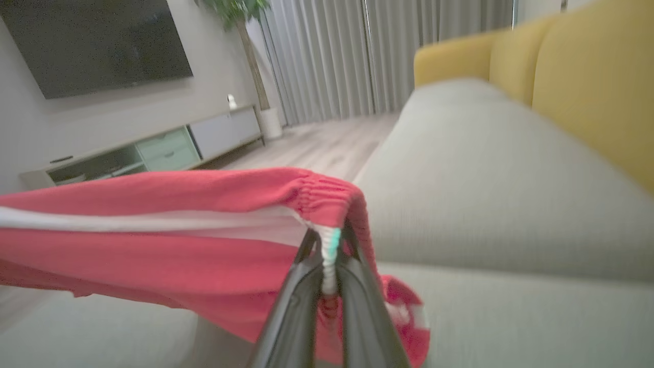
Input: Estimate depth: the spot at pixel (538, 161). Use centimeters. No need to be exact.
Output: Looks like 50cm.
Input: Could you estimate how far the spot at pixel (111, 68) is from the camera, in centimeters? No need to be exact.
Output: 176cm from the camera.
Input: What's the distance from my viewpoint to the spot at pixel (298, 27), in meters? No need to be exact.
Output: Maybe 3.20m.
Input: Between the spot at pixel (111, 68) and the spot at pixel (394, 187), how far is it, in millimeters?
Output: Looks like 2317mm.
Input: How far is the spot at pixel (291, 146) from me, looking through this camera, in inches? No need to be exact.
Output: That's 106in.
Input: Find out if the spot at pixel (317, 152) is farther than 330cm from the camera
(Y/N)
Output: N
